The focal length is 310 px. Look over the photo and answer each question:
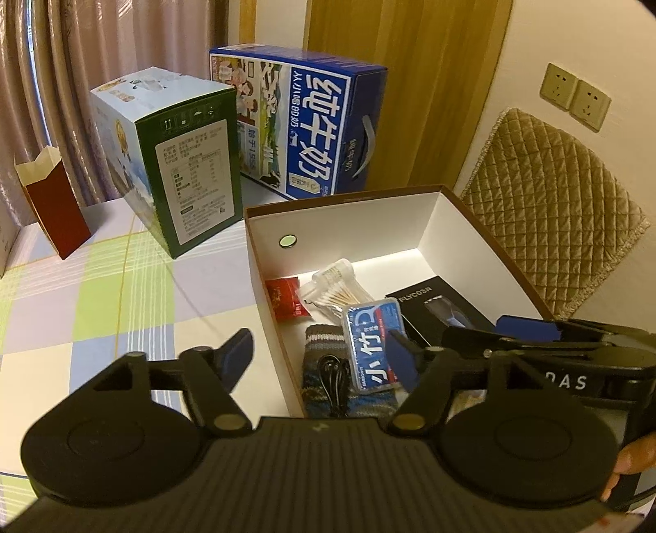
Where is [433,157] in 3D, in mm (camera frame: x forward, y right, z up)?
(708, 286, 263)

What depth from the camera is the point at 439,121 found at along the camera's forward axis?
2.065 ft

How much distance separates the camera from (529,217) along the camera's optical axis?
56.0 cm

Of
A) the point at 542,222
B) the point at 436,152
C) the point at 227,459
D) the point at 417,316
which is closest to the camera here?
the point at 227,459

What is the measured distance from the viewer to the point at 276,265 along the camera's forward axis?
356mm

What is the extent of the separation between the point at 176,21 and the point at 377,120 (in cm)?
105.0

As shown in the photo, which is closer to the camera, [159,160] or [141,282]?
[159,160]

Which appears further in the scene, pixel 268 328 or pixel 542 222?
pixel 542 222

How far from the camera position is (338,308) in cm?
32.0

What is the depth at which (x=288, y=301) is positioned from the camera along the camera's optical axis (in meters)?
0.324

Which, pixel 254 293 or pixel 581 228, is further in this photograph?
pixel 581 228

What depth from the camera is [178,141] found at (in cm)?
28.7

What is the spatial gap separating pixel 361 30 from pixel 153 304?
52.5cm

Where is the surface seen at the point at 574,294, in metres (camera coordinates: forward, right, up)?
(0.468, 0.524, -0.071)

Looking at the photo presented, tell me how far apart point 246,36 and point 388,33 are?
0.425m

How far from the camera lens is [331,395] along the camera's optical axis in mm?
255

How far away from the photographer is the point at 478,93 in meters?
0.605

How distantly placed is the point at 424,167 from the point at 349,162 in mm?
417

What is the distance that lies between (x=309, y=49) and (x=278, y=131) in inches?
6.22

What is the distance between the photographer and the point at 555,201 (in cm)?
49.4

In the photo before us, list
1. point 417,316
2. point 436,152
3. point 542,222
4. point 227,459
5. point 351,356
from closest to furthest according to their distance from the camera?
point 227,459, point 351,356, point 417,316, point 542,222, point 436,152

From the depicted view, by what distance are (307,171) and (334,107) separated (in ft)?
0.363

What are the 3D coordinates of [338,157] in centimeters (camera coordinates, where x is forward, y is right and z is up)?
(37.6, 2.3, 13.2)
